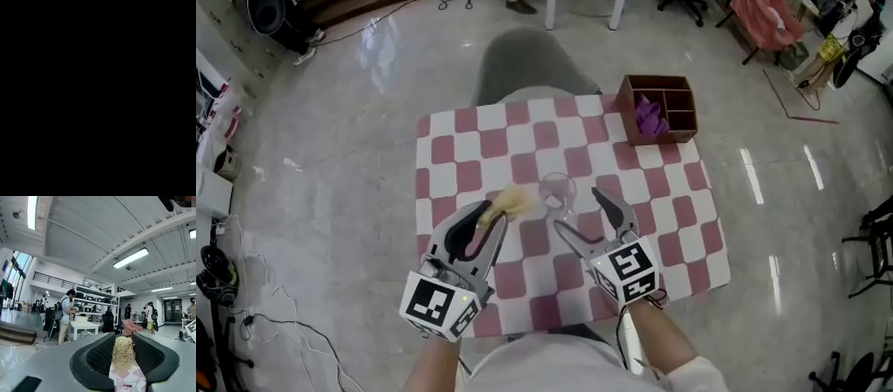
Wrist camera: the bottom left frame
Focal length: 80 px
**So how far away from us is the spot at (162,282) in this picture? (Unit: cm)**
approximately 325.7 cm

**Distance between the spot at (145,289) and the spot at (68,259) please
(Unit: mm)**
approximately 4839 mm

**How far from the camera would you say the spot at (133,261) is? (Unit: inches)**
approximately 96.1 in

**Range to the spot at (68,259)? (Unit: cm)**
approximately 303.1 cm

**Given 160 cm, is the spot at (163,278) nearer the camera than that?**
no

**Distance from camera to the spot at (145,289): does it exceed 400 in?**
no

